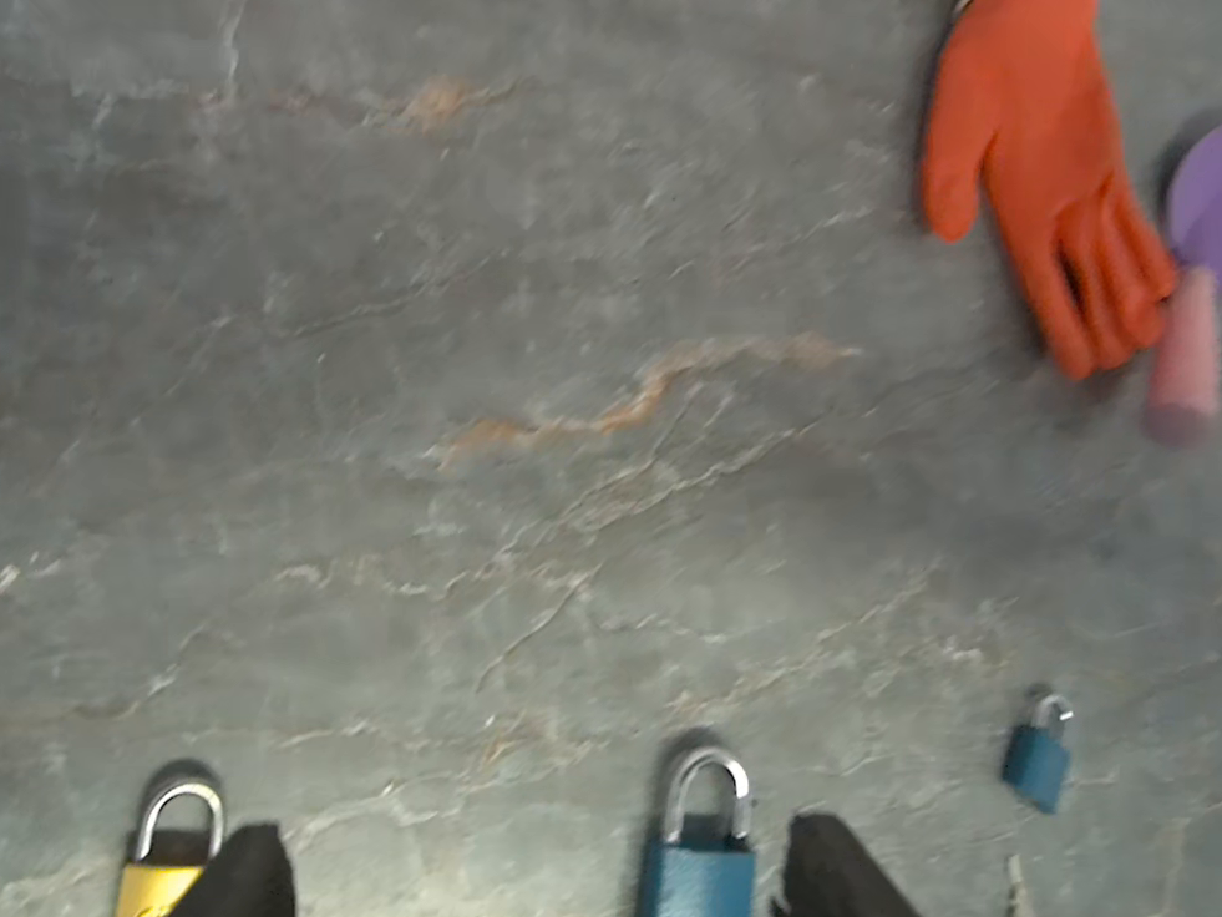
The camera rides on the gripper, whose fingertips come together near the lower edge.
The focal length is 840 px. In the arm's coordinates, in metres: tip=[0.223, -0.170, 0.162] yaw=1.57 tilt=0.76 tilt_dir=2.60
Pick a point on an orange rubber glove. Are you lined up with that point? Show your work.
Orange rubber glove: at (1033, 153)
Spot straight below the gripper: (269, 688)
Offset right in the image ~ 0.305 m
Offset up in the image ~ 0.190 m
Image right, in the arm's axes = (cos(yaw), sin(yaw)) = (cos(1.57), sin(1.57)) = (0.001, 1.000)
Image up, in the arm's axes = (-sin(yaw), cos(yaw)) = (-1.000, 0.001)
Move = offset right * image right + offset up * image up = 0.305 * (0.001, 1.000) + 0.190 * (-1.000, 0.001) = (-0.190, 0.305) m
Goal = tip + move = (0.223, -0.170) + (-0.190, 0.305) = (0.033, 0.135) m
Distance to move = sqrt((-0.190)**2 + 0.305**2) = 0.359 m
Lined up (within 0.02 m)? 0.359 >= 0.02, so no
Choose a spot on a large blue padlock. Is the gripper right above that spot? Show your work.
Large blue padlock: at (698, 891)
Spot straight below the gripper: (269, 688)
Offset right in the image ~ 0.129 m
Offset up in the image ~ -0.063 m
Image right, in the arm's axes = (cos(yaw), sin(yaw)) = (cos(1.57), sin(1.57)) = (0.001, 1.000)
Image up, in the arm's axes = (-sin(yaw), cos(yaw)) = (-1.000, 0.001)
Move = offset right * image right + offset up * image up = 0.129 * (0.001, 1.000) + (-0.063) * (-1.000, 0.001) = (0.063, 0.129) m
Goal = tip + move = (0.223, -0.170) + (0.063, 0.129) = (0.286, -0.041) m
Distance to move = sqrt(0.063**2 + 0.129**2) = 0.144 m
Lined up (within 0.02 m)? 0.144 >= 0.02, so no
